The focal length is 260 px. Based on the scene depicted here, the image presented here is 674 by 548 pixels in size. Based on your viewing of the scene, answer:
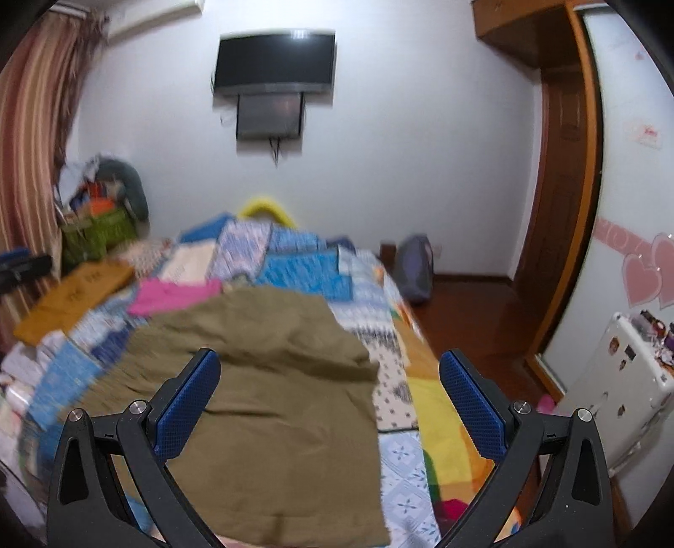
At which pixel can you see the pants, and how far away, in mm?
(274, 380), 323 mm

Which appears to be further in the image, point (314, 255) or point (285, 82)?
point (285, 82)

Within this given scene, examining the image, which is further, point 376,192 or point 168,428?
point 376,192

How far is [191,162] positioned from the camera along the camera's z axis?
1425 mm

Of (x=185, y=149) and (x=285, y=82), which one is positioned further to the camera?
(x=185, y=149)

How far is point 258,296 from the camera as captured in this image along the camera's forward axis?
48.9cm

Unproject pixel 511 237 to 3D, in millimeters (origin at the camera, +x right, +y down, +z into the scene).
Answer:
(1612, -383, 1881)

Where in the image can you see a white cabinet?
[619, 400]

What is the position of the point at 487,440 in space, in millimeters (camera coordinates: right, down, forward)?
(56, 56, 66)

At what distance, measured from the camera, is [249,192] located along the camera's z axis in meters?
1.564

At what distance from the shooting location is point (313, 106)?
1.354 metres

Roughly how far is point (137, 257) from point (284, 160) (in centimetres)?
103.6

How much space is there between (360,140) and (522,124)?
146.1 centimetres

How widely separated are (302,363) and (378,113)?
5.301 feet

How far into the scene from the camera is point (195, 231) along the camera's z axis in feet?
2.865

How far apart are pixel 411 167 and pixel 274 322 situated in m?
1.564

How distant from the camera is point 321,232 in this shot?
1732mm

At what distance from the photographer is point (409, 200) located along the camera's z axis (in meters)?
1.681

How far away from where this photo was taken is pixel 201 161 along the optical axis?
1.433 meters
